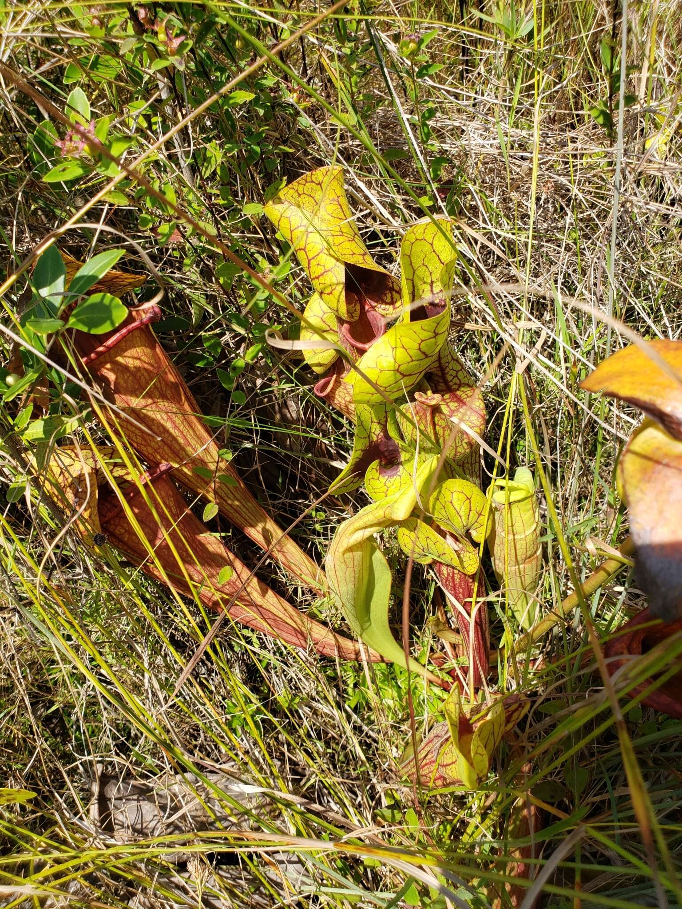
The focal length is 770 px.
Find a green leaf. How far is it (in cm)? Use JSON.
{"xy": [517, 543], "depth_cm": 43.6}
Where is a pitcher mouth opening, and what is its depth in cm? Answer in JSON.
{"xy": [124, 332], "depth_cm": 43.6}
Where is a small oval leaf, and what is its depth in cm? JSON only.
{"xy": [98, 314], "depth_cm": 36.7}
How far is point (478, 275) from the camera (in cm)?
56.7
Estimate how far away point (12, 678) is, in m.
0.543
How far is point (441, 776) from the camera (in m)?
0.431
